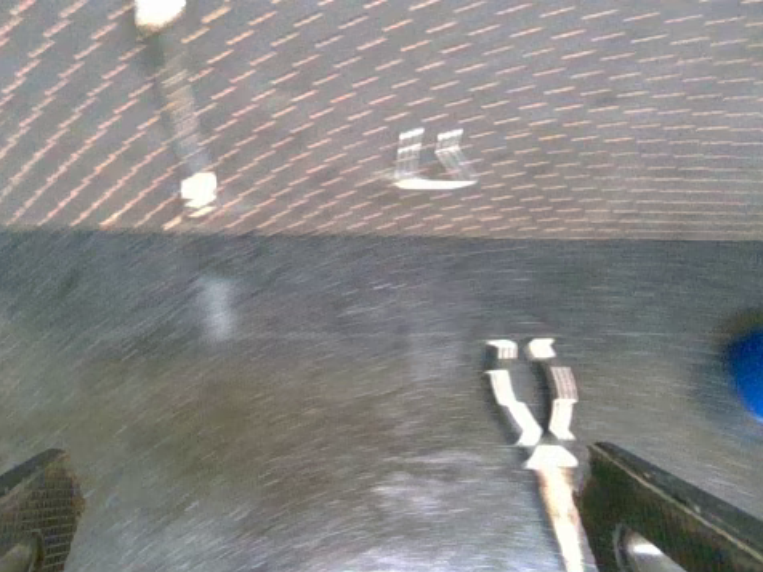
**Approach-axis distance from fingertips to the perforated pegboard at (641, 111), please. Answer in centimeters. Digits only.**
31.5

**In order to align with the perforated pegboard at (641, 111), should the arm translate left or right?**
right

